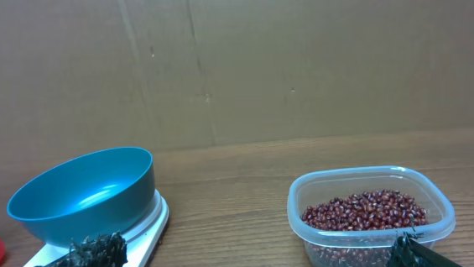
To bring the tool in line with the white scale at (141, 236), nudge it left.
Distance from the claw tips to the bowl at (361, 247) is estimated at 0.181 m.
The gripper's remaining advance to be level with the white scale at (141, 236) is 0.201 m.
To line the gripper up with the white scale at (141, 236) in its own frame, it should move 0.155 m left and 0.177 m down.
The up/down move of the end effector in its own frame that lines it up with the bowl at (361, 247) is 0.108 m down.
